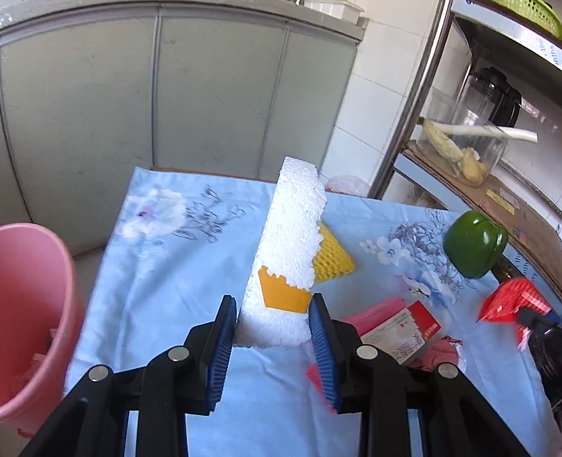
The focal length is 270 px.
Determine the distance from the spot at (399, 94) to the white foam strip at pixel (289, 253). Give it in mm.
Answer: 991 millimetres
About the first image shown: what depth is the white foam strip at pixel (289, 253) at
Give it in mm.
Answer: 120 millimetres
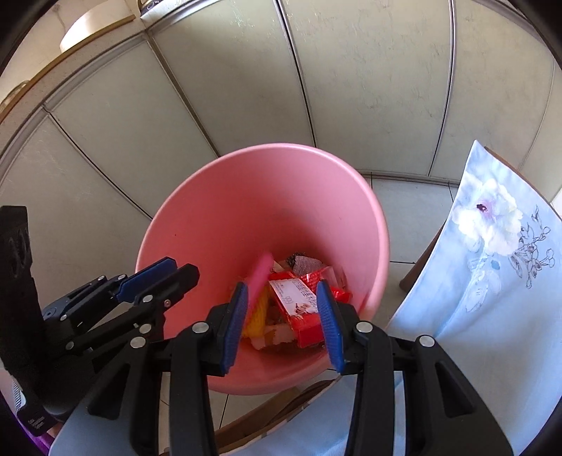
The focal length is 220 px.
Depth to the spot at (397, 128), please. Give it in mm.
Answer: 501 millimetres
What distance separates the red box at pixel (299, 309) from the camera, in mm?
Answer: 197 millimetres
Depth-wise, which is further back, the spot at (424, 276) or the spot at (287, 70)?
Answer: The spot at (287, 70)
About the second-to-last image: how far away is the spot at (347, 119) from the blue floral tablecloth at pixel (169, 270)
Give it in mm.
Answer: 1045 millimetres
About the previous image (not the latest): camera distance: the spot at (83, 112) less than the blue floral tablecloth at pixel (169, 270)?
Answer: No
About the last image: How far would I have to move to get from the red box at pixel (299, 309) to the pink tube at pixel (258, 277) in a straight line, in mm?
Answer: 104 millimetres
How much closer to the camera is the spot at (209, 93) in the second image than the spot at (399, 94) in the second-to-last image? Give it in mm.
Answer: 324 millimetres
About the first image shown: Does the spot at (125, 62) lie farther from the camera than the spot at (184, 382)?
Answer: Yes
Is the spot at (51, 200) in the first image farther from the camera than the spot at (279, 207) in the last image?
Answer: Yes
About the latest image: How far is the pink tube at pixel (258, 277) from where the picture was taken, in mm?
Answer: 289 millimetres
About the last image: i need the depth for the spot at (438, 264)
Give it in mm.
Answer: 115 millimetres
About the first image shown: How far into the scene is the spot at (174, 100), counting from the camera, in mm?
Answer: 620 millimetres
